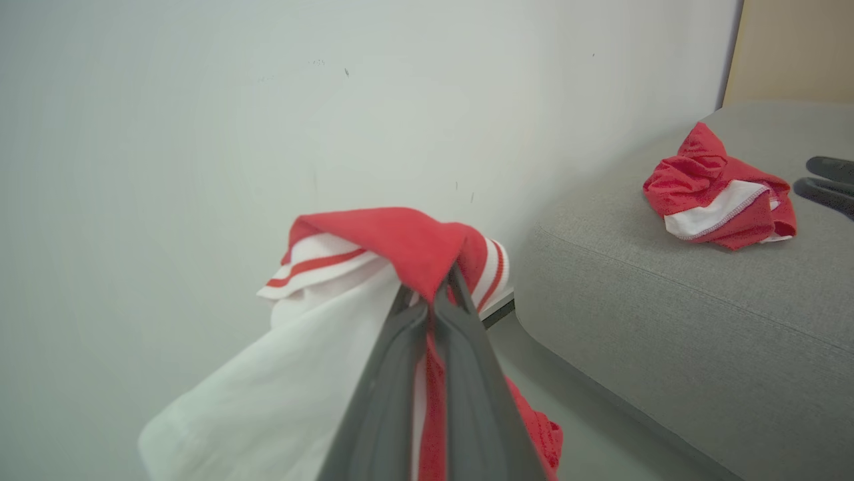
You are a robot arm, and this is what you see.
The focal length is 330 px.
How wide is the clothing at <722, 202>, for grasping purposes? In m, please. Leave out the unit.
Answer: 0.107
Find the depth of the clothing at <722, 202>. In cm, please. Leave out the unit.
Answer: 37.4
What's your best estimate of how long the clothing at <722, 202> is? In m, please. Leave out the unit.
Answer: 0.153
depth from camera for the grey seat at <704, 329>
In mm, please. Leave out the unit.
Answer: 371
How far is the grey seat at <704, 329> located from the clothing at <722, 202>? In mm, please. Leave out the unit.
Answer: 152
